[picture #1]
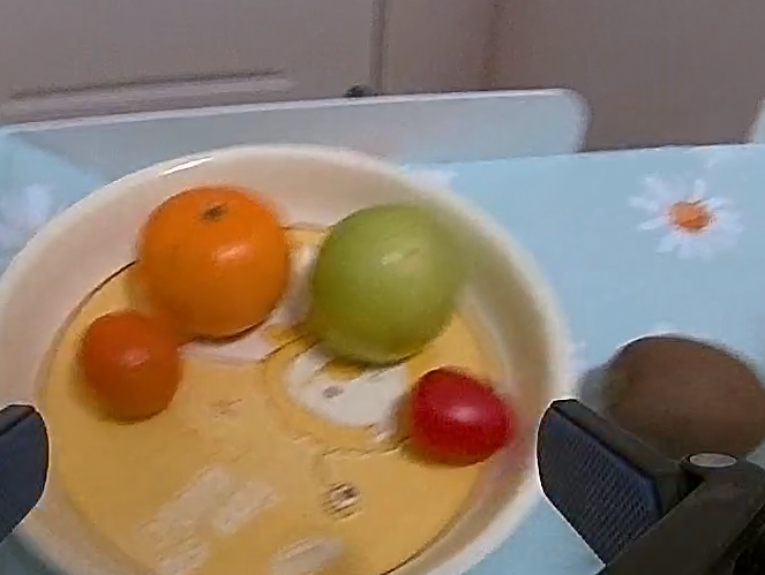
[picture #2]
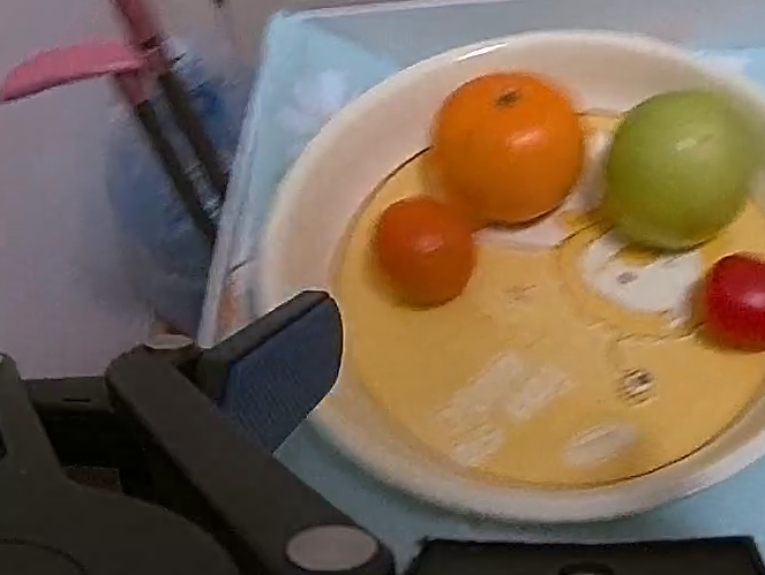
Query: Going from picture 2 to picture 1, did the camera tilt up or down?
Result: up
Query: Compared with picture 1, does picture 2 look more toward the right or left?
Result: left
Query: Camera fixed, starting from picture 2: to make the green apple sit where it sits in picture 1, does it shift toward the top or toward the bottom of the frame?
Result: toward the bottom
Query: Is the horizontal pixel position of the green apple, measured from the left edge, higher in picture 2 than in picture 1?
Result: yes
